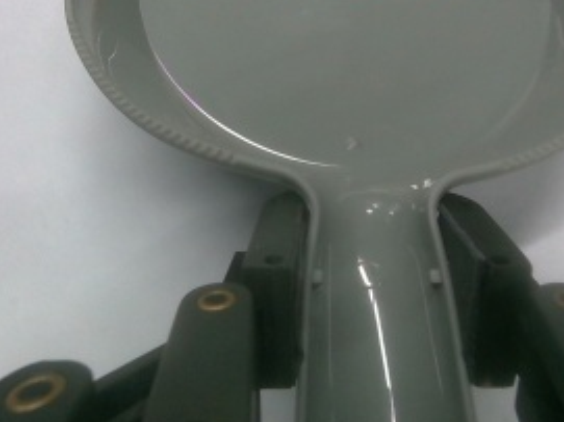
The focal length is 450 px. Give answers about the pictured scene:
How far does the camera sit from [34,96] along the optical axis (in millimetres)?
174

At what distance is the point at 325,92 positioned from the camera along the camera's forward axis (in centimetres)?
16.0

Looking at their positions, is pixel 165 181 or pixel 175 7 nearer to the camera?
pixel 165 181

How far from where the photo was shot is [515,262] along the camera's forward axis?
7.2 cm

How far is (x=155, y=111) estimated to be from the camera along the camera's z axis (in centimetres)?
13.5

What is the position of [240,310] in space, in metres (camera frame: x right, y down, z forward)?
(-0.006, 0.015, 0.069)

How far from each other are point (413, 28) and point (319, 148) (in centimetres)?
7.0

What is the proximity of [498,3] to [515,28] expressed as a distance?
1.4 centimetres

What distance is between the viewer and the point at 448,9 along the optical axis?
0.559 ft

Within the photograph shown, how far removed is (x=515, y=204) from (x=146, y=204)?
4.57 inches

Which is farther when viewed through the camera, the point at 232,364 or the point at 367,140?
the point at 367,140

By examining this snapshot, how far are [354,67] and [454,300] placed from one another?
0.108 m

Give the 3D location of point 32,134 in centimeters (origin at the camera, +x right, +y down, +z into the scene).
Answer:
(-8.7, -2.7, 16.5)

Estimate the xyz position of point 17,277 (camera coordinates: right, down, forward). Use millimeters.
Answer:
(-77, 20, 141)

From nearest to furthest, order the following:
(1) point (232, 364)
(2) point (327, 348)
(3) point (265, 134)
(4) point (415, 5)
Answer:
(1) point (232, 364), (2) point (327, 348), (3) point (265, 134), (4) point (415, 5)

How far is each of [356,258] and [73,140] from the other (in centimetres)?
11.7

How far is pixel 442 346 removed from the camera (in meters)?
0.080

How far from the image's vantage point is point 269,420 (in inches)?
3.73

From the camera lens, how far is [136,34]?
0.564ft

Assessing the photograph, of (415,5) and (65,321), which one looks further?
(415,5)

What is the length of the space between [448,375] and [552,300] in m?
0.023

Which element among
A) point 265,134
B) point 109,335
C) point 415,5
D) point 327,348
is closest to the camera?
point 327,348

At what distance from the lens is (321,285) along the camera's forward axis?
9.1cm
